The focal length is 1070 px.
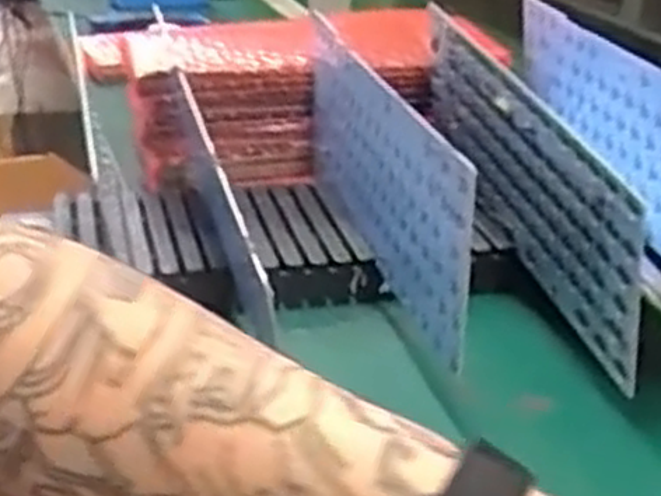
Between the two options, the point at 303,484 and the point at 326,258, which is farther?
the point at 326,258

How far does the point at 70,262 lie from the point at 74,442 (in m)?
0.06

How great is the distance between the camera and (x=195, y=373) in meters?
0.32

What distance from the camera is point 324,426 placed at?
32.1 centimetres

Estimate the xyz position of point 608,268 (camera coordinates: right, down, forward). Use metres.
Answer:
(0.144, 0.010, 0.564)

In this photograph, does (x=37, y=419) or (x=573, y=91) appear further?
(x=573, y=91)

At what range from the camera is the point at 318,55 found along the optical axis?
0.77 metres

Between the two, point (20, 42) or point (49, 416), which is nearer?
point (49, 416)

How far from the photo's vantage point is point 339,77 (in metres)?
0.74

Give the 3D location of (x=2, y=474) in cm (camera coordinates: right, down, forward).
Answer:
(-10.2, 7.0, 32.8)

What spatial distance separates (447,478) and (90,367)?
11.0cm

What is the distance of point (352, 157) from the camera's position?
705mm

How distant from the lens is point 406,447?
0.32m

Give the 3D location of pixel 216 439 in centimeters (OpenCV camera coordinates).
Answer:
(-3.4, 5.7, 31.8)

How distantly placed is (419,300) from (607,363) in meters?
0.11

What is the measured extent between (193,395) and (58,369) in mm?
42

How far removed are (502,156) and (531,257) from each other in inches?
2.86

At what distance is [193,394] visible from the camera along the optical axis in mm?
321

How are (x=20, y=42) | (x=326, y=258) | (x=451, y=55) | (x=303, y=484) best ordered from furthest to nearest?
(x=20, y=42) > (x=451, y=55) > (x=326, y=258) > (x=303, y=484)

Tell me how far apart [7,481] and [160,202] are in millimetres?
424

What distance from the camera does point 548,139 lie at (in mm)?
620

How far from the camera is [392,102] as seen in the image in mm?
614

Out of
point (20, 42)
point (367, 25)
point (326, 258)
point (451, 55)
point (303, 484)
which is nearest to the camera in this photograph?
point (303, 484)
